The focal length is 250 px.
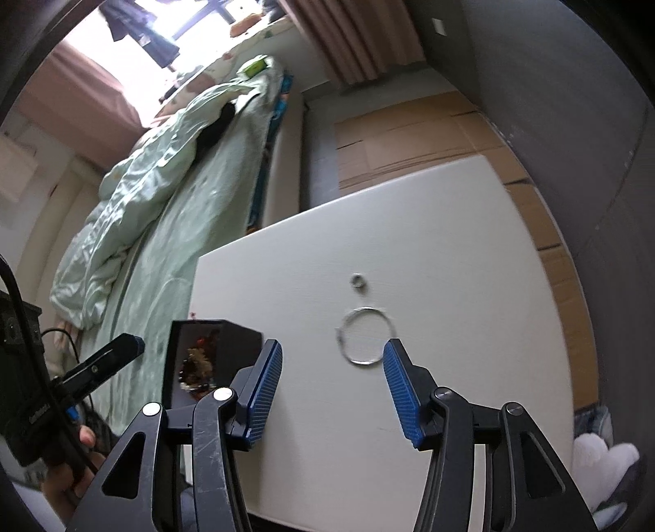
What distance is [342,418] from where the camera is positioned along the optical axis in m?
0.193

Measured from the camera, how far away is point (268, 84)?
79.6cm

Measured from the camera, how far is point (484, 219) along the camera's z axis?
0.195 m

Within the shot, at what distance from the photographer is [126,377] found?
38.2 centimetres

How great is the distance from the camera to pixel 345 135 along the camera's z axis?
1048 mm

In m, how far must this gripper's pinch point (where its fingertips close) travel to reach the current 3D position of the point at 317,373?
0.103

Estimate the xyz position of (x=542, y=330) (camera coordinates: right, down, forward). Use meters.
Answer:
(0.162, 0.037, 0.141)

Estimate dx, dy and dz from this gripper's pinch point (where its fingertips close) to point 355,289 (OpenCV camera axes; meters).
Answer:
(0.022, -0.030, 0.105)

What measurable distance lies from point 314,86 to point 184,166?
1.195 metres

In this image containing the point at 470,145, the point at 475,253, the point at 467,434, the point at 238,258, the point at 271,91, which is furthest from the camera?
the point at 271,91

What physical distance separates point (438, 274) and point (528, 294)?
82mm

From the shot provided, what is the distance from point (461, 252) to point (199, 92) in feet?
6.022

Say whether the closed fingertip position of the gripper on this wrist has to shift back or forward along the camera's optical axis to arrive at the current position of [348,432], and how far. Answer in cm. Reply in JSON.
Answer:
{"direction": "forward", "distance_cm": 5.6}

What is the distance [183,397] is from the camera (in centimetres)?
24.6

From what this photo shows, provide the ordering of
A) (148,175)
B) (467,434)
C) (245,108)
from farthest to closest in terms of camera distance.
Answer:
(245,108) → (148,175) → (467,434)

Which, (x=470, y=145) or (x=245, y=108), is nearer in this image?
(x=245, y=108)

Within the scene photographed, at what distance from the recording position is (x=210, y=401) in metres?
0.071

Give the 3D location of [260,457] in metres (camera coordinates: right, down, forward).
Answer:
(-0.072, 0.180, 0.206)

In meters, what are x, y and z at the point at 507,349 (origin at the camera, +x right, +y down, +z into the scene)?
(0.134, 0.051, 0.152)

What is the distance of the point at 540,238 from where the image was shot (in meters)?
0.516

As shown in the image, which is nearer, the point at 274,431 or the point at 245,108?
the point at 274,431

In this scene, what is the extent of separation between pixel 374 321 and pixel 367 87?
5.036ft

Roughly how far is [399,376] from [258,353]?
0.641ft

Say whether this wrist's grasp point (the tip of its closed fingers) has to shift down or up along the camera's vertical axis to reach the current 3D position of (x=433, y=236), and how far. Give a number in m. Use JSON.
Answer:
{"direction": "up", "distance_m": 0.078}

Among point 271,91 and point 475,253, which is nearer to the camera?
point 475,253

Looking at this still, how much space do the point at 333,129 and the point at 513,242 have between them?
1197mm

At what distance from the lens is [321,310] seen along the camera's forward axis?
0.243 meters
